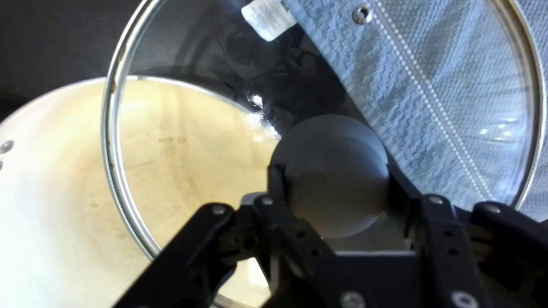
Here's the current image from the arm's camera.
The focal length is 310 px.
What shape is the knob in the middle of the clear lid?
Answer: The knob is round.
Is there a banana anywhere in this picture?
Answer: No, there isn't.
Estimate depth: the grey-blue towel located at (428, 85). (Unit: inches)
Answer: 11.5 in.
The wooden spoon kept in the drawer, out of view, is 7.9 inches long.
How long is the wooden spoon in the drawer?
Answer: The wooden spoon is 7.9 inches long.
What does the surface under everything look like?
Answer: It is a dark, smooth surface with some shiny reflections.
